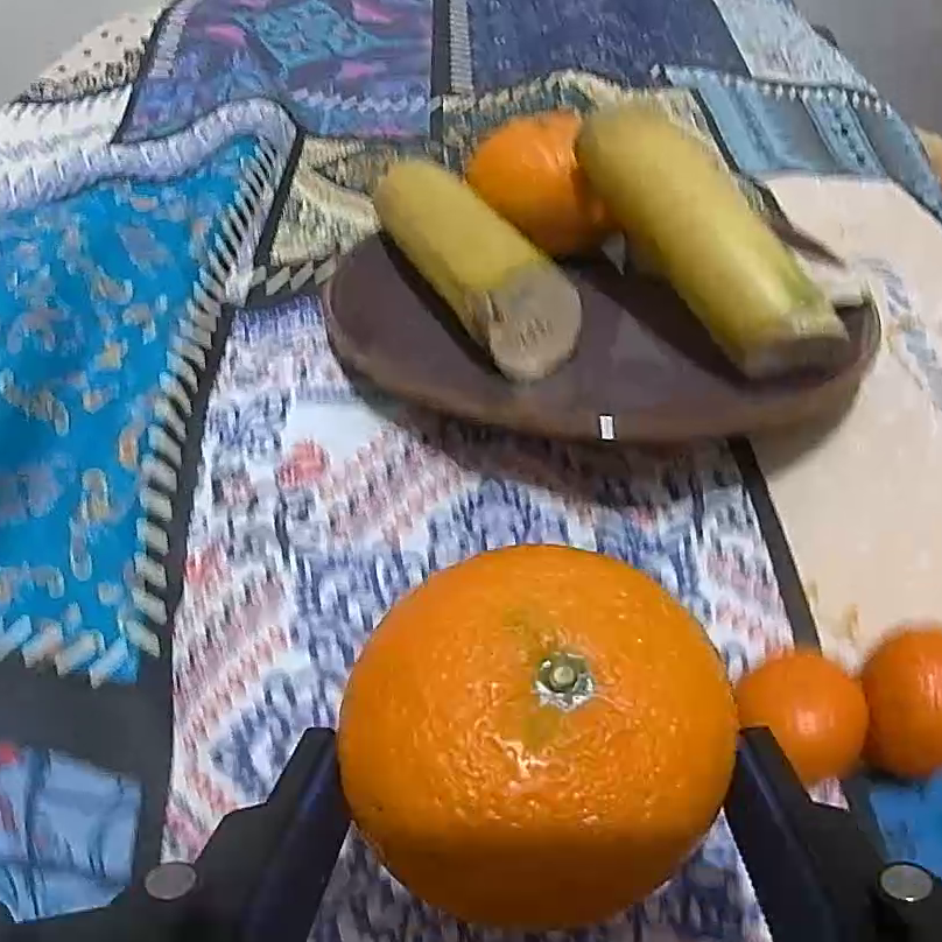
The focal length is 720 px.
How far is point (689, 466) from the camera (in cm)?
20.9
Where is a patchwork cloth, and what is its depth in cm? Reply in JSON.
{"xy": [57, 522], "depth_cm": 18.5}
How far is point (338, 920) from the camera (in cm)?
13.7
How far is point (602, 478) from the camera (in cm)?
20.6
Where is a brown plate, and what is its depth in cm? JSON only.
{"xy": [646, 374], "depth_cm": 22.2}
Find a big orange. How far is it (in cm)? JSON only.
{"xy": [536, 717], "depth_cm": 9.3}
